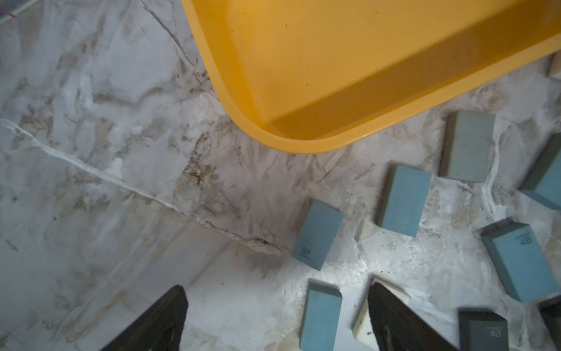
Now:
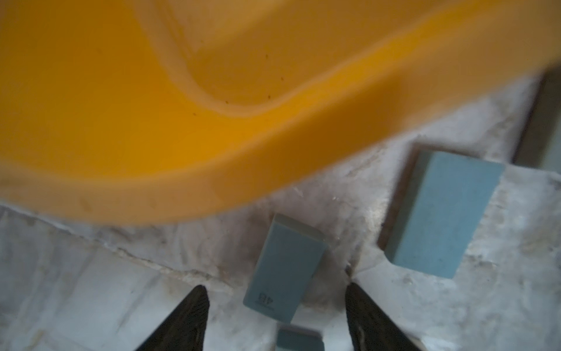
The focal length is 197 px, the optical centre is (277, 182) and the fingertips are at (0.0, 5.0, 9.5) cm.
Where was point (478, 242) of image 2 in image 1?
[429, 220]
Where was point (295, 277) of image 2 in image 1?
[325, 236]
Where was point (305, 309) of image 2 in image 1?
[328, 267]
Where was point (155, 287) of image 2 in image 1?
[225, 251]
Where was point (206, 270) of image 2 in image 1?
[264, 237]
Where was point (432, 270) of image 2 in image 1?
[403, 231]
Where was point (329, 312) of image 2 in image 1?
[344, 269]
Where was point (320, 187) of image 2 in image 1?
[339, 185]
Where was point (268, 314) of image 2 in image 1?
[307, 263]
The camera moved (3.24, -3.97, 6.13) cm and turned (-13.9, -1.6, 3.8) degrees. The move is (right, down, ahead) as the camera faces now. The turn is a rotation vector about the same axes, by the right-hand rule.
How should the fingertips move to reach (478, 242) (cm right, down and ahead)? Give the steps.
Match in image 1: (429, 220)
Lens distortion: small
Without the rotation = (429, 220) rotated by (13.9, 1.6, -3.8) degrees = (437, 162)
Disparity in y = 162 − 242 = -80 px
Pixels from centre = 162 − 182 = -20 px
Depth = (focal length × move down − pixels from centre × move ahead) / disparity = (197 × (-3.97) − (-20) × 6.13) / (-80) = (-782.09 − (-122.6)) / (-80) = -659.49 / (-80) = 8.2 cm
Right of the camera ≈ 8.5 cm
Down from the camera ≈ 2.3 cm
Offset = (right, down, depth) − fingertips = (8.5, 2.3, 8.2) − (0.0, 5.0, 9.5) = (8.5, -2.7, -1.3) cm
Would closing now pinch that exact spot? no
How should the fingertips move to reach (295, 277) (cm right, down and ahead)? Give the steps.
Match in image 1: (325, 236)
Lens distortion: small
Without the rotation = (325, 236) rotated by (13.9, 1.6, -3.8) degrees = (331, 184)
Disparity in y = 184 − 277 = -93 px
Pixels from centre = 184 − 182 = 2 px
Depth = (focal length × move down − pixels from centre × move ahead) / disparity = (197 × (-3.97) − 2 × 6.13) / (-93) = (-782.09 − 12.26) / (-93) = -794.35 / (-93) = 8.5 cm
Right of the camera ≈ 0.8 cm
Down from the camera ≈ 3.8 cm
Offset = (right, down, depth) − fingertips = (0.8, 3.8, 8.5) − (0.0, 5.0, 9.5) = (0.8, -1.2, -1.0) cm
Would closing now pinch that exact spot? maybe
